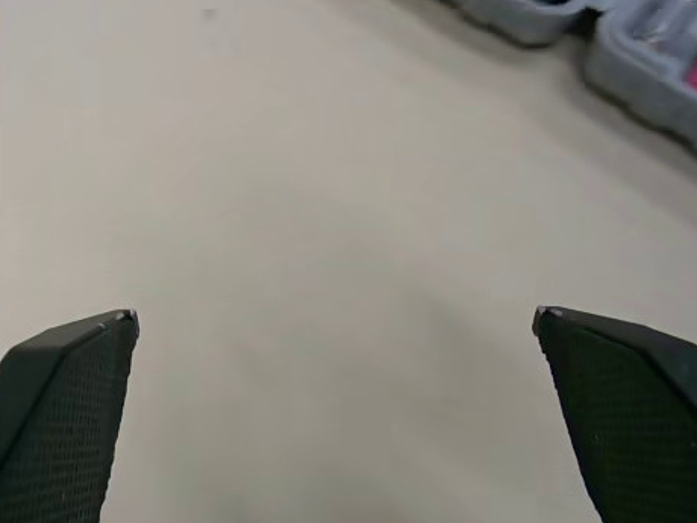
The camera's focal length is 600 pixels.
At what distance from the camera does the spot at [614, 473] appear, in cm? 8.1 cm
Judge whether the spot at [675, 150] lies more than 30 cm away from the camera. nope
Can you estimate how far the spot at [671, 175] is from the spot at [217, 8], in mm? 167 mm
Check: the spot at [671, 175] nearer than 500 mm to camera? yep
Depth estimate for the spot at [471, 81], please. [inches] 8.3 in
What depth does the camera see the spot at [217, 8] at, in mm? 218 mm
